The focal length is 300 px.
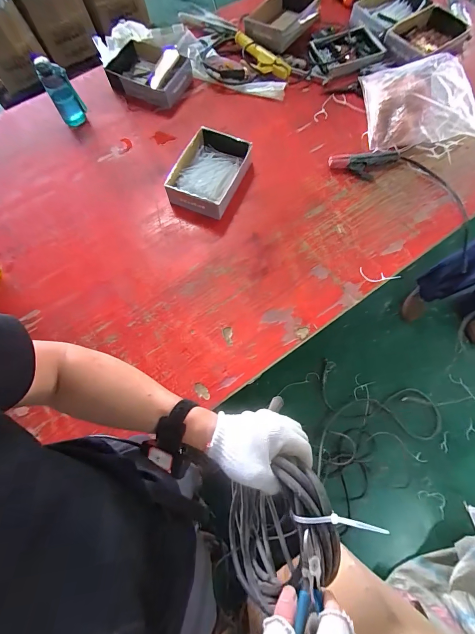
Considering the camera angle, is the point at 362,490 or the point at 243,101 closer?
the point at 243,101

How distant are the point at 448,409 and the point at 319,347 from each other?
2.129 feet

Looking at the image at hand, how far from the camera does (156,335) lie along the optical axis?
769 mm

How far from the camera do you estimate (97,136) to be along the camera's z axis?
100.3 centimetres

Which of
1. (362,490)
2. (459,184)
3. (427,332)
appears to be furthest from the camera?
(427,332)

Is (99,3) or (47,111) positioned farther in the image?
(99,3)

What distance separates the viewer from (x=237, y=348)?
751 millimetres

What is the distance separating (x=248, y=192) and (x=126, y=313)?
0.511 metres

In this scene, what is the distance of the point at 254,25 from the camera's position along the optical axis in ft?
3.302

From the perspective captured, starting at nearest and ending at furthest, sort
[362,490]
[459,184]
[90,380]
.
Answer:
[90,380]
[459,184]
[362,490]

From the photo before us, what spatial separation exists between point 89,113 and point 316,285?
981mm

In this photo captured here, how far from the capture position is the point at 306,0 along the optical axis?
1086mm

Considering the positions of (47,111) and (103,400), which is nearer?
(103,400)

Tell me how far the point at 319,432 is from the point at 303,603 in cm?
113.6

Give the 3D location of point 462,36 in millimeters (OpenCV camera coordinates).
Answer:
(798, -993, 1063)

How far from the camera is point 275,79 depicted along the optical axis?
1048mm

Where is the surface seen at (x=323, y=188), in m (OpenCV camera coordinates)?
(0.263, -0.393, 0.917)

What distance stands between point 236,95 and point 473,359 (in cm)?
158.0

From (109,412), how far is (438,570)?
4.975ft

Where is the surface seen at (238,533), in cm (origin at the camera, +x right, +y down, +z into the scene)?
(0.1, 40.2, 55.7)

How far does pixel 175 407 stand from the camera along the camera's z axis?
0.405m

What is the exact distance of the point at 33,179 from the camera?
933mm
